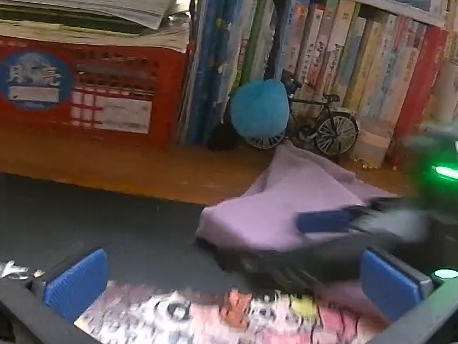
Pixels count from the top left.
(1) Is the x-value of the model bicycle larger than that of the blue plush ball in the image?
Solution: Yes
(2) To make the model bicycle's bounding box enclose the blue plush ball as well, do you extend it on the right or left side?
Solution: Left
